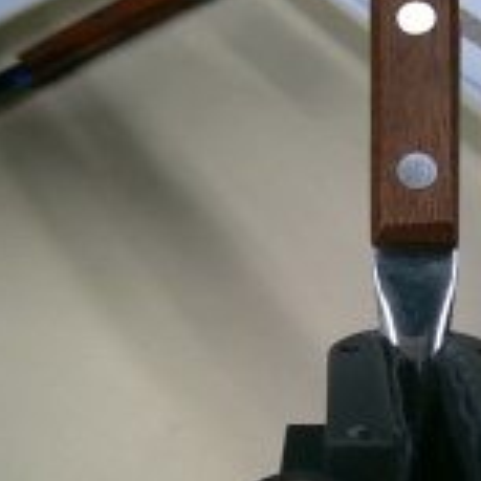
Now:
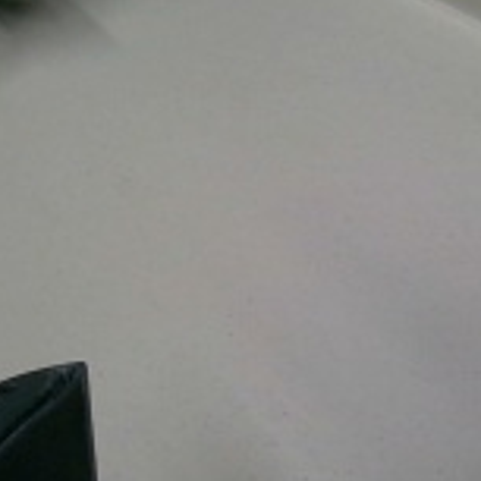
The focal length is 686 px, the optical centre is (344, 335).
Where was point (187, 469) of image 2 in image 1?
out of view
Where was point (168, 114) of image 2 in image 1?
[215, 335]
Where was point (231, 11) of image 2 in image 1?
[279, 179]
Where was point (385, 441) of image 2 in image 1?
out of view
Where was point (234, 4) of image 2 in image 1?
[282, 169]
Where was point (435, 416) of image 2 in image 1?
out of view
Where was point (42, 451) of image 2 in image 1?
on the gripper
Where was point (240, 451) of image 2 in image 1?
out of view
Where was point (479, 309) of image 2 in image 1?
out of view
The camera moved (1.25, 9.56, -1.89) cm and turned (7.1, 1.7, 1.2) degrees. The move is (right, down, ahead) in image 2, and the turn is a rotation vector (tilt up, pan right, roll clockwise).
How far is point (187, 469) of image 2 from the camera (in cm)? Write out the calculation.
Same point in image 1: out of view, so can't triangulate
Estimated depth ≈ 14.5 cm
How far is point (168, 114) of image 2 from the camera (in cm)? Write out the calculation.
Same point in image 1: (215, 335)
Lens distortion: small
With the camera's turn undone = (215, 335) rotated by (-7.1, -1.7, -1.2) degrees = (194, 424)
Shift in y = 424 - 114 = 310 px
Pixels from centre = 424 - 335 = 89 px
Depth = (focal length · move down - pixels from centre · move ahead) / shift = (686 · 9.56 - 89 · (-1.89)) / 310 = (6558.16 - (-168.21)) / 310 = 6726.37 / 310 = 21.7 cm
